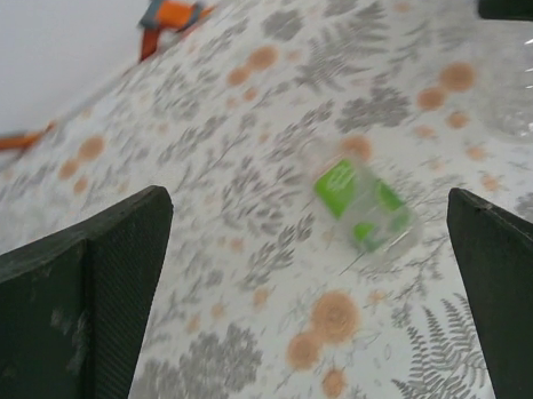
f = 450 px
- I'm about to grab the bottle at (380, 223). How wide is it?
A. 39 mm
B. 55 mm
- B. 55 mm
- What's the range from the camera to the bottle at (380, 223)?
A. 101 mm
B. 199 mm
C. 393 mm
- C. 393 mm
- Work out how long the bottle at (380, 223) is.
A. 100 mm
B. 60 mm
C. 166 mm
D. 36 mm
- C. 166 mm
